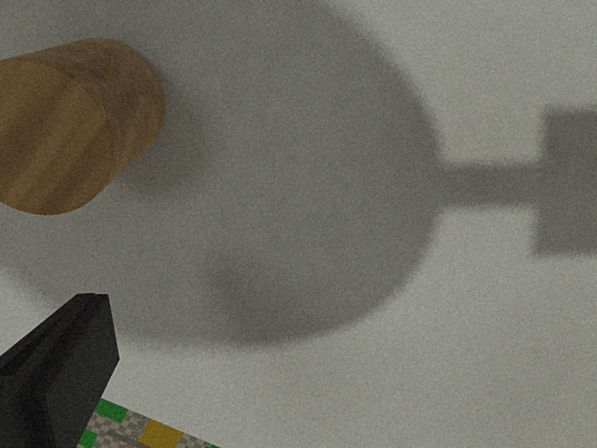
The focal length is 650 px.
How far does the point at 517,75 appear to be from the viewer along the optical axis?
0.139 meters

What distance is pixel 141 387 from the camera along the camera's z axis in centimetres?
17.2

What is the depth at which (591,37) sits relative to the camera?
0.444ft

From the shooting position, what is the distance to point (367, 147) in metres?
0.146

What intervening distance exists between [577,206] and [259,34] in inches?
3.22

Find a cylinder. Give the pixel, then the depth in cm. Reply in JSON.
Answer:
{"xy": [58, 123], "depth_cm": 11.0}

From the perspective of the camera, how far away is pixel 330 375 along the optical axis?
16.8 centimetres

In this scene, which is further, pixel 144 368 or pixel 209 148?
pixel 144 368

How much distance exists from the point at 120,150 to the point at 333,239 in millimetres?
58

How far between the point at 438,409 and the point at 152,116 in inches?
4.08

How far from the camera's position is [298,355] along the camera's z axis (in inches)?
6.55

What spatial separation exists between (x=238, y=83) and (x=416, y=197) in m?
0.048

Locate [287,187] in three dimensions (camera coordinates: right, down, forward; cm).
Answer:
(-0.2, -0.9, 15.1)

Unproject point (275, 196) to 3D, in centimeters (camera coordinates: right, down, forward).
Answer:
(-0.5, -0.6, 15.2)

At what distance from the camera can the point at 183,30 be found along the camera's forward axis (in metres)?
0.139

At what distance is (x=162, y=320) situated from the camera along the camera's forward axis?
0.165m
